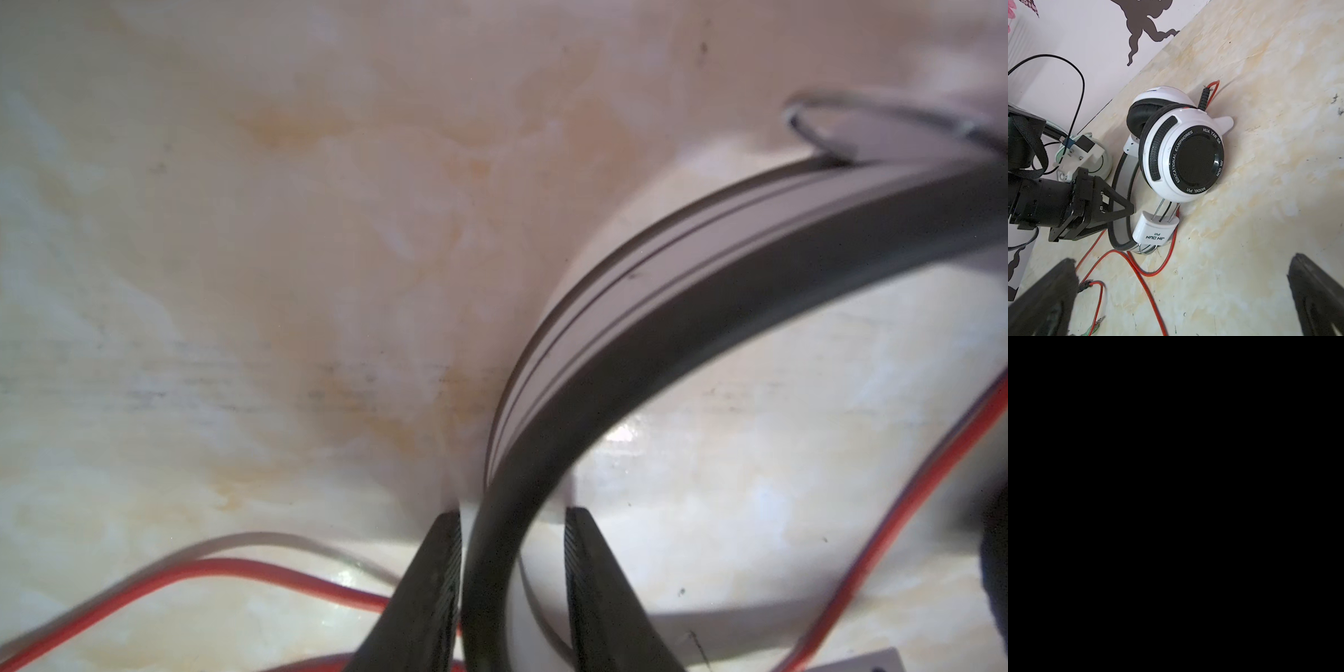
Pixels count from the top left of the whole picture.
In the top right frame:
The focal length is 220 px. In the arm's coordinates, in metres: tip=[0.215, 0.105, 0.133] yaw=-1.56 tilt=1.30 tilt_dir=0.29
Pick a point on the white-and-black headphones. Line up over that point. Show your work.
White-and-black headphones: pixel (1184, 156)
Spot straight below the gripper: (1299, 298)
Error right in the picture ≈ -0.044 m
Error up in the picture ≈ 0.106 m
Picture right, in the arm's axes = (cos(yaw), sin(yaw)) = (cos(-1.56), sin(-1.56)) = (0.011, -1.000)
Picture up, in the arm's axes = (-sin(yaw), cos(yaw)) = (1.000, 0.011)
Move = error right × picture right + error up × picture up = -0.044 × (0.011, -1.000) + 0.106 × (1.000, 0.011) = (0.106, 0.045) m
Target = tip + move = (0.215, 0.105) + (0.106, 0.045) = (0.321, 0.150) m
Distance to move = √(0.106² + 0.045²) = 0.115 m
Lined up to begin with (within 0.02 m)? 0.115 ≥ 0.02, so no
